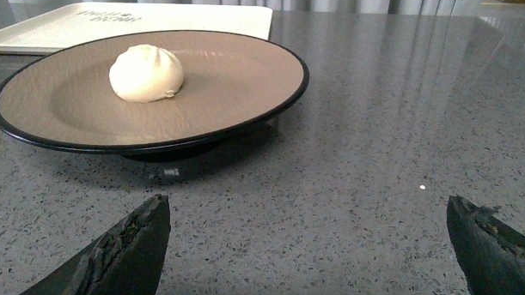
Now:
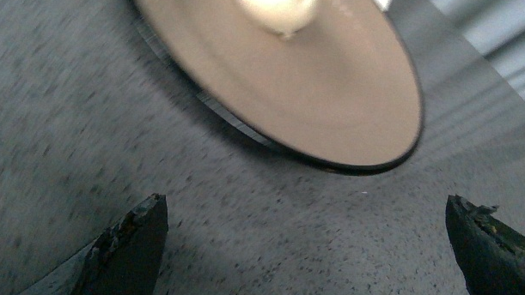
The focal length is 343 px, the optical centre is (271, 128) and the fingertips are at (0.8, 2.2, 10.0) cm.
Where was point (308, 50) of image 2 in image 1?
[200, 93]
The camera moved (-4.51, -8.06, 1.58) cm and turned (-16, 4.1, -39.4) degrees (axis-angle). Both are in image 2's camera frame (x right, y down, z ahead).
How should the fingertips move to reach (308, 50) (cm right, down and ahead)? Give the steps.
Match in image 1: (200, 93)
Lens distortion: small
With the camera's turn undone = (200, 93) rotated by (16, -4.1, 39.4) degrees = (245, -54)
Shift in y = -54 - 50 = -104 px
Pixels from centre = -54 - 128 = -182 px
Depth = (focal length * move down - pixels from centre * move ahead) / shift = (343 * (-8.06) - (-182) * 1.58) / (-104) = (-2764.58 - (-287.56)) / (-104) = -2477.02 / (-104) = 23.8 cm
Right of the camera = (x - centre x) * depth / focal length = (308 - 271) * 23.8 / 343 = 2.6 cm
Down from the camera = (y - centre y) * depth / focal length = (50 - 128) * 23.8 / 343 = -5.4 cm
From the fingertips = (right, down, depth) - fingertips = (2.6, -5.4, 23.8) - (0.8, 2.2, 10.0) = (1.8, -7.6, 13.8) cm
Is that point where the fingertips would close? no
